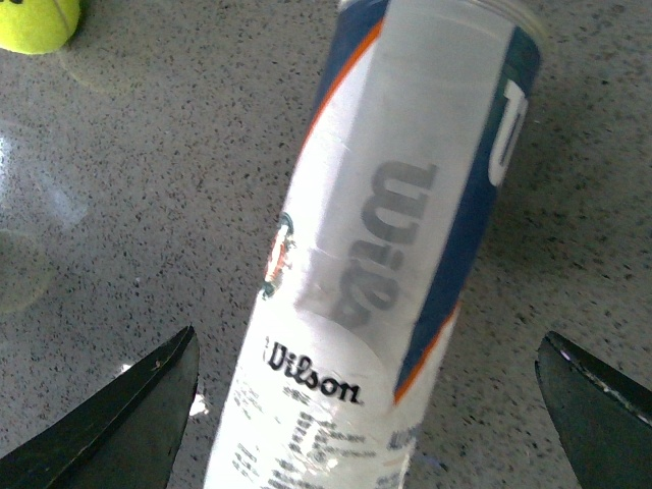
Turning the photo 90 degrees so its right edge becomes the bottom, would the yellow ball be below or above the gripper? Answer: Above
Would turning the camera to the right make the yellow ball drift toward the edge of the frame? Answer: Yes
